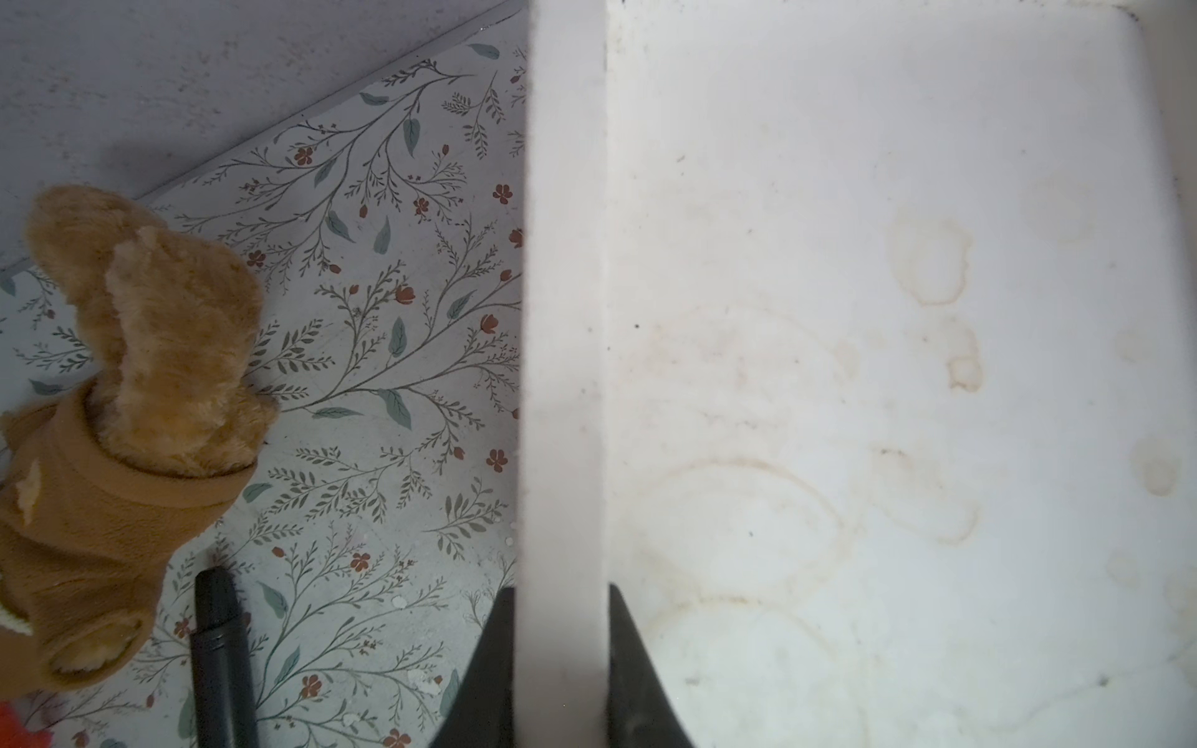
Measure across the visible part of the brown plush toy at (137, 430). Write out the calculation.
True size ≈ 23.8 cm
Edges: (108, 675), (163, 224)
Size in the image = √((163 − 108)² + (675 − 224)²) = 454 px
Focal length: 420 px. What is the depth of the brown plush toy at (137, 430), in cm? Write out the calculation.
Distance = focal length × true size ÷ size in the image = 420 × 23.8 ÷ 454 = 22.0 cm
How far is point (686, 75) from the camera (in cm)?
11.2
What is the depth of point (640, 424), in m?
0.106
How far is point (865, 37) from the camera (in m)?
0.111
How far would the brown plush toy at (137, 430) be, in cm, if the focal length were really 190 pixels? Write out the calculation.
Distance = focal length × true size ÷ size in the image = 190 × 23.8 ÷ 454 = 10.0 cm
